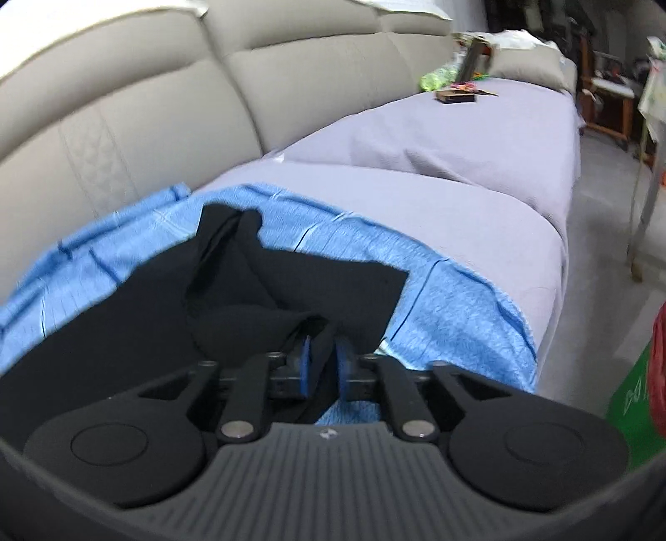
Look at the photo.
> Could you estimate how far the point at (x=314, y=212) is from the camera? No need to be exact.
29 cm.
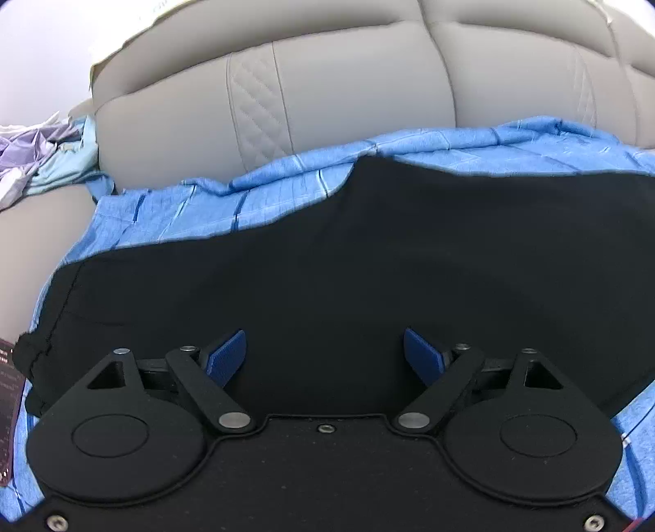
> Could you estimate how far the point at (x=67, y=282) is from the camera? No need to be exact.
22 cm.
